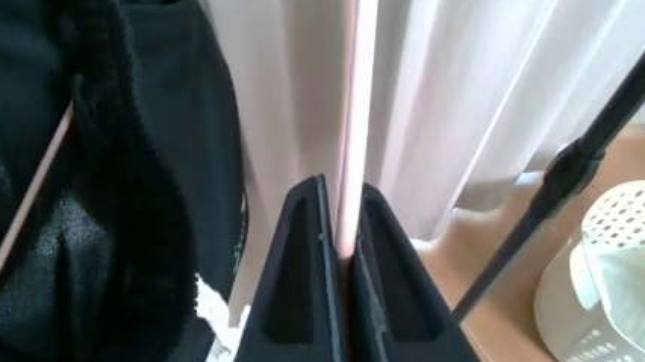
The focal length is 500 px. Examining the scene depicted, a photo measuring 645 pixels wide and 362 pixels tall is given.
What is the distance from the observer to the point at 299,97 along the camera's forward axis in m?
0.666

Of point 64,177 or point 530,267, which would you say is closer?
point 64,177

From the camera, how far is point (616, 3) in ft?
2.452

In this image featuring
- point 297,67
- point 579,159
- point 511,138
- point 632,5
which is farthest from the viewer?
point 511,138

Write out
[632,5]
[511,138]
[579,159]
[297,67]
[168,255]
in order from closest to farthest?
[168,255]
[579,159]
[297,67]
[632,5]
[511,138]

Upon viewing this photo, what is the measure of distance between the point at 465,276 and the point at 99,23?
46.98 inches

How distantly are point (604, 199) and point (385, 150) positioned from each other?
1.871ft

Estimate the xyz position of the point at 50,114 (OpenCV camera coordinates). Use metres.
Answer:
(-0.123, -0.030, 0.219)

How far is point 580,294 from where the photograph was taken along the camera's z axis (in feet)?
3.042

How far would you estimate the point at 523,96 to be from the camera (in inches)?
35.28

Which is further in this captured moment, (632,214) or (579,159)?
(632,214)

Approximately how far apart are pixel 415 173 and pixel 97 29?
2.669 ft

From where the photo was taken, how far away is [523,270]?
4.045 ft

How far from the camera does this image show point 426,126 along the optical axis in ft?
2.749

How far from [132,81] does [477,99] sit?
2.249 ft

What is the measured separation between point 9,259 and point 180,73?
0.127 metres

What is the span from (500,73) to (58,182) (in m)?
0.673

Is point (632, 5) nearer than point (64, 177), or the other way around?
point (64, 177)

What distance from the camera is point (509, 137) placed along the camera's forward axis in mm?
1021

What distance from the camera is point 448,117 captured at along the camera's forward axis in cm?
82.9

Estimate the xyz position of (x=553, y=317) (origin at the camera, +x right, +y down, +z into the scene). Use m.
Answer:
(0.484, 0.289, 1.047)

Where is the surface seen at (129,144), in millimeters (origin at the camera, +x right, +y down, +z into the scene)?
(-84, -16, 212)

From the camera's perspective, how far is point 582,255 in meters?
0.956
